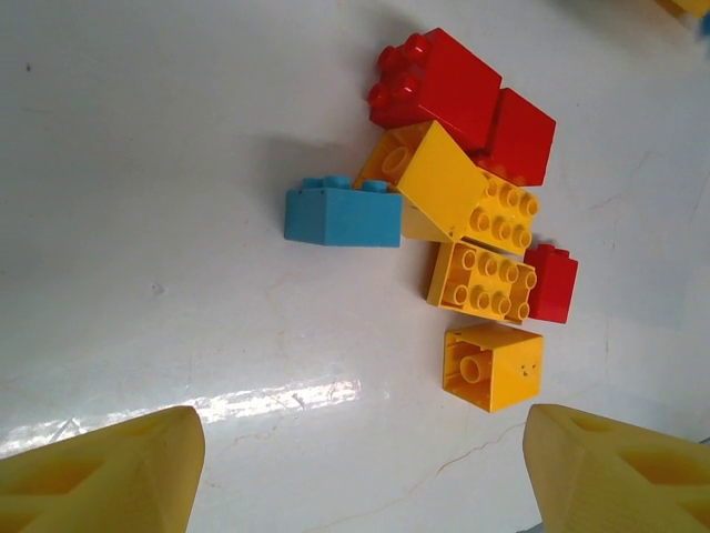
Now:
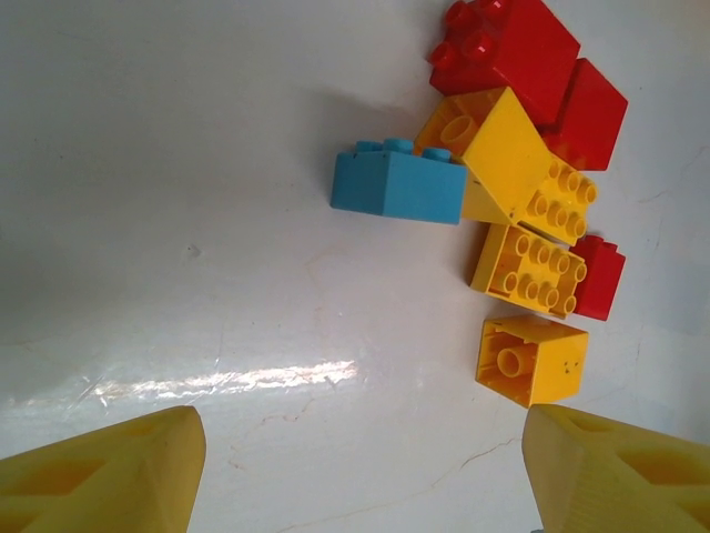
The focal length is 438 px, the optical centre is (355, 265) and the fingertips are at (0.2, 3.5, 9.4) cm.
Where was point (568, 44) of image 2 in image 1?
[489, 78]
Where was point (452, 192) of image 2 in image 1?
[390, 218]
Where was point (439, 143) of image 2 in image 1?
[380, 174]
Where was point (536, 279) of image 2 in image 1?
[487, 289]
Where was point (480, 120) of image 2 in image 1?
[413, 151]
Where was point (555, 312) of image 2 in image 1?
[510, 319]
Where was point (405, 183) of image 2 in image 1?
[343, 215]
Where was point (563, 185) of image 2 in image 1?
[503, 202]
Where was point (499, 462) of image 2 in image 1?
[475, 466]
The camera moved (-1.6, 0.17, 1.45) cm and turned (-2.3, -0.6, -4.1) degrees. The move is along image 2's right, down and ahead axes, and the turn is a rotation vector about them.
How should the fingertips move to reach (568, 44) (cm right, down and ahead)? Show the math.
Match in image 1: (489, 78)
Lens distortion: small
With the camera's turn undone = (489, 78) rotated by (2.3, 0.6, 4.1) degrees = (510, 67)
Disparity in x = 510 − 568 = -58 px
Pixels from centre = 510 − 355 = 155 px
Depth = (focal length × move right − pixels from centre × move ahead) ÷ disparity = (438 × (-1.6) − 155 × 1.45) ÷ (-58) = (-700.8 − 224.75) ÷ (-58) = -925.55 ÷ (-58) = 16.0 cm
Right of the camera ≈ 7.9 cm
Down from the camera ≈ -8.2 cm
From the fingertips = (right, down, depth) − fingertips = (7.9, -8.2, 16.0) − (0.2, 3.5, 9.4) = (7.7, -11.7, 6.6) cm
If I closed now, would that point be between the fingertips? no
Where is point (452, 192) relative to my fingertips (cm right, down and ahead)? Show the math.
Match in image 1: (390, 218)
Lens distortion: small
With the camera's turn undone = (390, 218) rotated by (2.3, 0.6, 4.1) degrees = (399, 203)
Disparity in x = 399 − 452 = -53 px
Pixels from centre = 399 − 355 = 44 px
Depth = (focal length × move right − pixels from centre × move ahead) ÷ disparity = (438 × (-1.6) − 44 × 1.45) ÷ (-53) = (-700.8 − 63.8) ÷ (-53) = -764.6 ÷ (-53) = 14.4 cm
Right of the camera = (x − centre x) × depth ÷ focal length = (452 − 355) × 14.4 ÷ 438 = 3.2 cm
Down from the camera = (y − centre y) × depth ÷ focal length = (192 − 265) × 14.4 ÷ 438 = -2.4 cm
From the fingertips = (right, down, depth) − fingertips = (3.2, -2.4, 14.4) − (0.2, 3.5, 9.4) = (3.0, -5.9, 5.0) cm
If I closed now, would that point be between the fingertips? no
